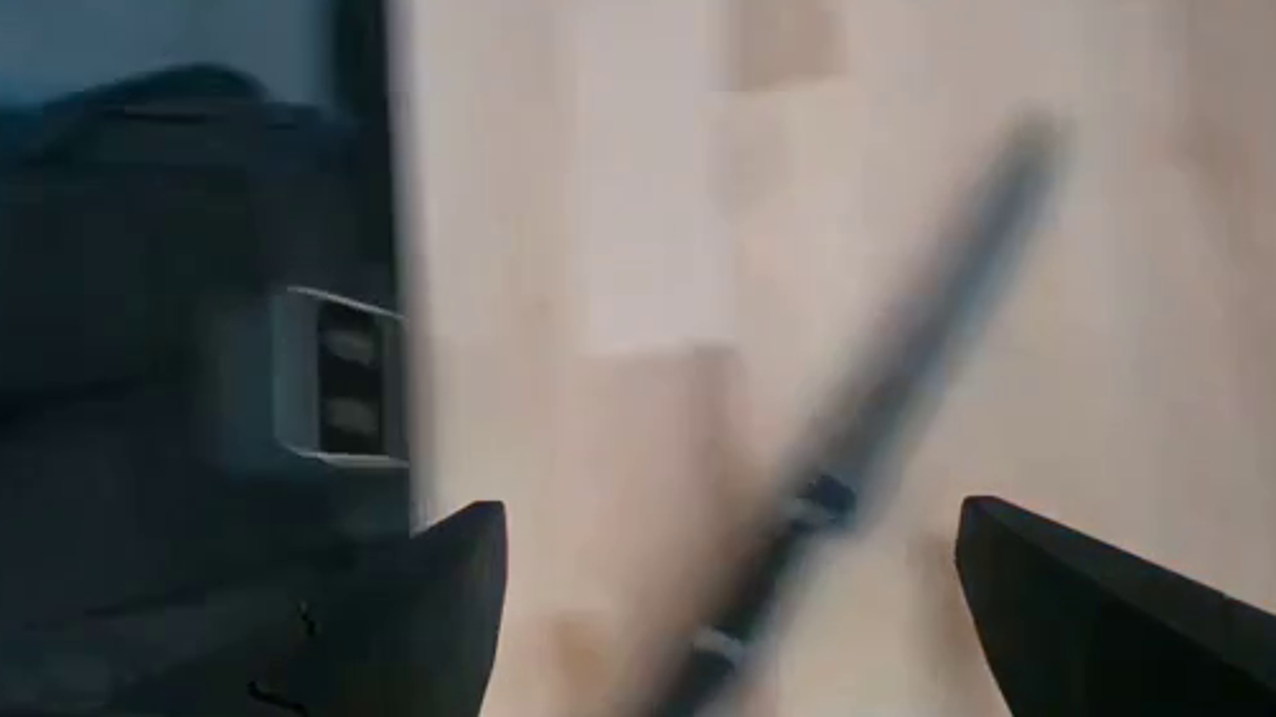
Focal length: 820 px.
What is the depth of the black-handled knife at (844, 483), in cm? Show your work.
True span ~ 2.0 cm
Edge pixels: (808, 460), (874, 503)
Span in the image = sqrt((874 - 808)**2 + (503 - 460)**2) = 79 px
Distance = focal length * true span / span in the image = 820 * 2.0 / 79 = 20.8 cm
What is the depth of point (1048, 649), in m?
0.09
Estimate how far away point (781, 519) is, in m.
0.20
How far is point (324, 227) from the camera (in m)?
0.25
